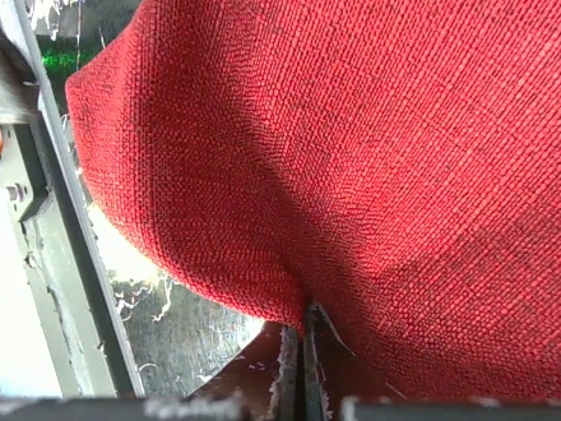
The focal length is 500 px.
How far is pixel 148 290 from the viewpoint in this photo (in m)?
0.251

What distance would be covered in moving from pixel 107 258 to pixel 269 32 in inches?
8.29

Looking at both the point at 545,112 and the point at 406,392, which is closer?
the point at 545,112

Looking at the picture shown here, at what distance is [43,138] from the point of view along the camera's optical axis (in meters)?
0.327

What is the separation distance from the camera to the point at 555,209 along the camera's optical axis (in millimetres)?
81

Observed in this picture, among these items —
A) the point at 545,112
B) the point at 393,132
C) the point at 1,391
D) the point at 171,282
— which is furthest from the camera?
the point at 1,391

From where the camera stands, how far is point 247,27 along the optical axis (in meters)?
0.112

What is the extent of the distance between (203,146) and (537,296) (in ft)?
0.252

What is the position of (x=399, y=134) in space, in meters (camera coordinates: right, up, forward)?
(0.024, 0.015, 0.101)

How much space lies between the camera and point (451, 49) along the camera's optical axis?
0.090 metres

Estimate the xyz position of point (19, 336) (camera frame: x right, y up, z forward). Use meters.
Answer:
(-0.249, -0.120, 0.480)

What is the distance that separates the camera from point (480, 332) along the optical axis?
92 millimetres

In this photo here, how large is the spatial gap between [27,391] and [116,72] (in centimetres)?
48.9

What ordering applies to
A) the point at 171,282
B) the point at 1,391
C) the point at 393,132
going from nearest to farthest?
the point at 393,132
the point at 171,282
the point at 1,391

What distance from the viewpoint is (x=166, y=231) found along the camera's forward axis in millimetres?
113

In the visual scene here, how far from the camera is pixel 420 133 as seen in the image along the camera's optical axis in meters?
0.097

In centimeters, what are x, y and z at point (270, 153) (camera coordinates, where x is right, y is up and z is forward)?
(-0.2, 1.3, 11.8)

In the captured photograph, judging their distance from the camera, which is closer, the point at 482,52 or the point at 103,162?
the point at 482,52

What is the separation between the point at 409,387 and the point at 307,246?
40 mm

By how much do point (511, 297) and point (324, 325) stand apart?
0.142ft

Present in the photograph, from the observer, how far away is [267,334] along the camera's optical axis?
0.360 ft

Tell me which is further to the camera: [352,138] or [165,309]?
[165,309]
